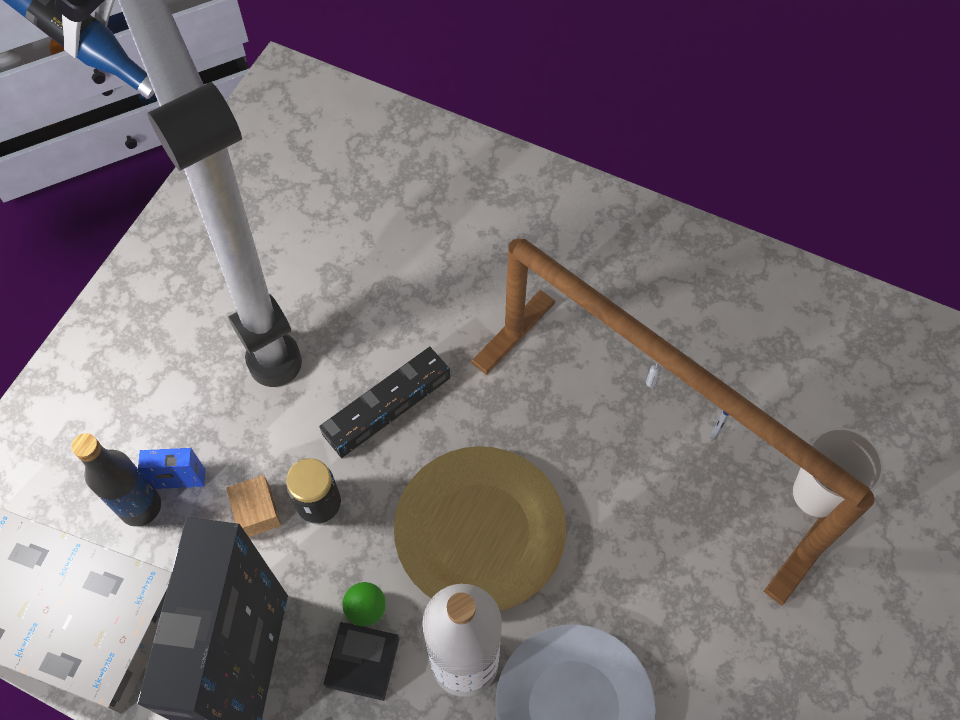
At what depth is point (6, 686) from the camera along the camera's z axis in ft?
7.061

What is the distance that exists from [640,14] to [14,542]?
87.68 inches

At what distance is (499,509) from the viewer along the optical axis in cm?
147.1

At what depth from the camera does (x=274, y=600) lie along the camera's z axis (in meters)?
1.344

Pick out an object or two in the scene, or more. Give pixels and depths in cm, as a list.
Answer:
- bottle [463, 638]: 113.2 cm
- box [361, 661]: 135.6 cm

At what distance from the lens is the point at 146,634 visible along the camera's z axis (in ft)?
4.432

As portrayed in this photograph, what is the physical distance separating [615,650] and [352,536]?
0.385 m

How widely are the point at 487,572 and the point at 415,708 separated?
19.9cm

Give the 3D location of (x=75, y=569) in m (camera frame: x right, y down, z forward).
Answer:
(-0.527, 0.273, 1.382)

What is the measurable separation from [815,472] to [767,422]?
0.259 feet

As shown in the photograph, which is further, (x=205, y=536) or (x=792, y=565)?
(x=792, y=565)

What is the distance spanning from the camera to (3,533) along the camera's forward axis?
140.4cm

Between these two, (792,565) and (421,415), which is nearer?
(792,565)

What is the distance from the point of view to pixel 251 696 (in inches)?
50.44

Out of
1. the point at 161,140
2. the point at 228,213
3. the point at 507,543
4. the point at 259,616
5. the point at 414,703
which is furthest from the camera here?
the point at 507,543

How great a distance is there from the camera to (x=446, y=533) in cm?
145.6

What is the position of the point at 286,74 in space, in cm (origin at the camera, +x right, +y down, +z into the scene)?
(-33.1, -48.9, 181.7)

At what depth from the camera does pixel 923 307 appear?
161.6 centimetres
